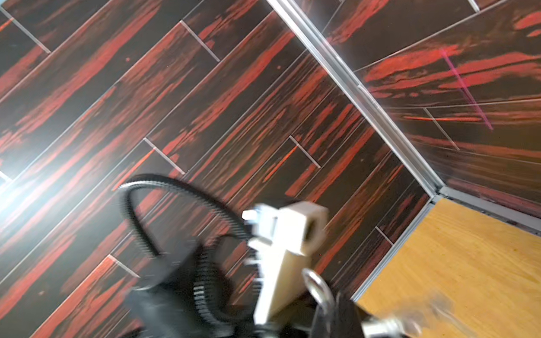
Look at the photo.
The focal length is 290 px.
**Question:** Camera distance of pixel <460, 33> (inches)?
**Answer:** 11.2

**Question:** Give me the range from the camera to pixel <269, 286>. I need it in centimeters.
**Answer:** 22.4

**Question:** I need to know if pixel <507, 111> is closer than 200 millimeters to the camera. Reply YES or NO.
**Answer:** NO

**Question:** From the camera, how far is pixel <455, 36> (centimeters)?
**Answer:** 29.5

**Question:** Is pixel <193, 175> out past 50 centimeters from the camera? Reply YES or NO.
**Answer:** YES

